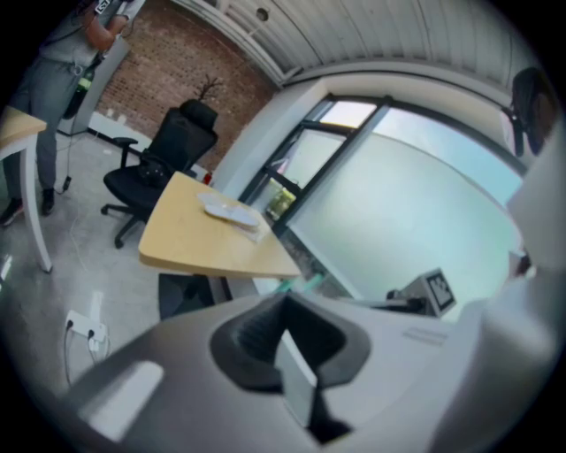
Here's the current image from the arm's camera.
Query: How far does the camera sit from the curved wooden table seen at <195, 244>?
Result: 13.2 inches
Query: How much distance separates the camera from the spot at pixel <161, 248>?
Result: 9.5 inches
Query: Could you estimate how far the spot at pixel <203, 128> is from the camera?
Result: 34.0 inches
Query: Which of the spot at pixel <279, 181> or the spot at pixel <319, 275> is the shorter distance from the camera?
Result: The spot at pixel <319, 275>
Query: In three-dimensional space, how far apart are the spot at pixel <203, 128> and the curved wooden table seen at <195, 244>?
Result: 43.5 inches
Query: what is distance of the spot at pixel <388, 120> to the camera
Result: 37.5 inches
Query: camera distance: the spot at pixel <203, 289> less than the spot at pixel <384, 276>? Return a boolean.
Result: False
